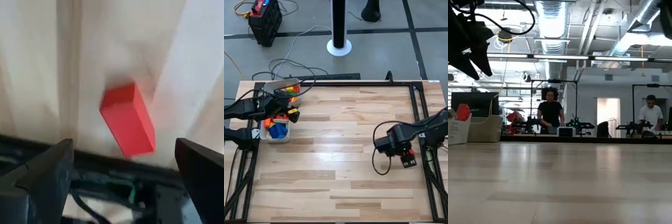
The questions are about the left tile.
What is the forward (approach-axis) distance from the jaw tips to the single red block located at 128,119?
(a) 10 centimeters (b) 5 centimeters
(b)
